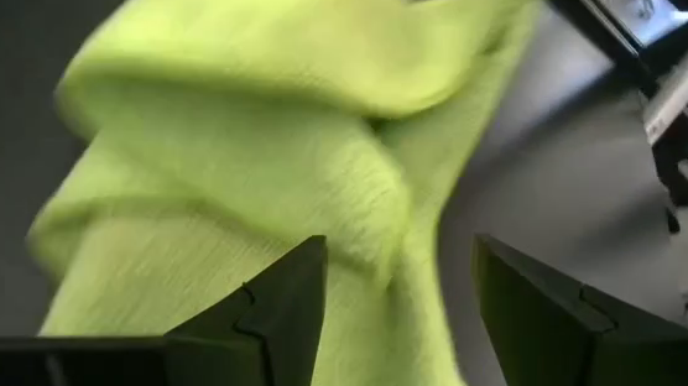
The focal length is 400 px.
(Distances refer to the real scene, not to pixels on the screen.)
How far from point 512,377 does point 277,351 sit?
5.1 cm

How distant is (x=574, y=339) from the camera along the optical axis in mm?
61

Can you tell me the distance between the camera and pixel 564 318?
0.063 metres

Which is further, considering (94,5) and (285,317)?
(94,5)

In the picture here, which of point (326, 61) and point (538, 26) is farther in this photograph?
point (538, 26)

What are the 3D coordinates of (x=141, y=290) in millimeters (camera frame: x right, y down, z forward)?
(-50, 24, 103)

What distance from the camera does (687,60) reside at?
0.412 meters

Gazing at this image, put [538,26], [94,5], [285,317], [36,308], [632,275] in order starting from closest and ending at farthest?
[285,317], [36,308], [94,5], [632,275], [538,26]

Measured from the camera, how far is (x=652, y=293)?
26.8 centimetres

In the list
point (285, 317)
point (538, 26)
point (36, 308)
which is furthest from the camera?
point (538, 26)

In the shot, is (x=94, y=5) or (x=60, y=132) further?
(x=94, y=5)

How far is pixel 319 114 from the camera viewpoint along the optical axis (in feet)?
0.393

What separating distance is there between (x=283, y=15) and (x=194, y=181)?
5.3 centimetres

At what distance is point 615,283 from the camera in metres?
0.247

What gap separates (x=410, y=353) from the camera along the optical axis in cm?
13.0

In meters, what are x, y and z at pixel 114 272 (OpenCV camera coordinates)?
(-0.056, 0.020, 0.101)

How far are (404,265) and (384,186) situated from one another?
30 mm

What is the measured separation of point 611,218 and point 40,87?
331 mm

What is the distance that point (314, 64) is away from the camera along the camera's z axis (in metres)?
0.113

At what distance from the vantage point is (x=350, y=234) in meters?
0.123

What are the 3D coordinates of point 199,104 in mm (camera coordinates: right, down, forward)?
(-40, -24, 112)

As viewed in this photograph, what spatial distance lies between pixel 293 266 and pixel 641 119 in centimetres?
48.0

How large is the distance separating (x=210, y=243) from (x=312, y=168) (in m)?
0.036
